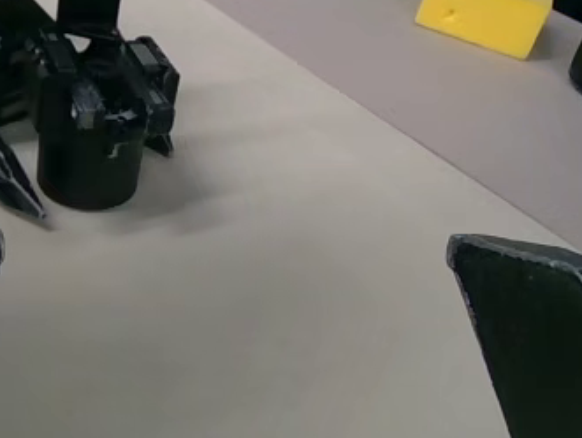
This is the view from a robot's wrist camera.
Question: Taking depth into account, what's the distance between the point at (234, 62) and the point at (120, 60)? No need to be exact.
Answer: Approx. 187 millimetres

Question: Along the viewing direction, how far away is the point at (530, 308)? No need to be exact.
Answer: Approx. 90 millimetres

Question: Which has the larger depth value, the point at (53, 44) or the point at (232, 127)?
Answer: The point at (232, 127)

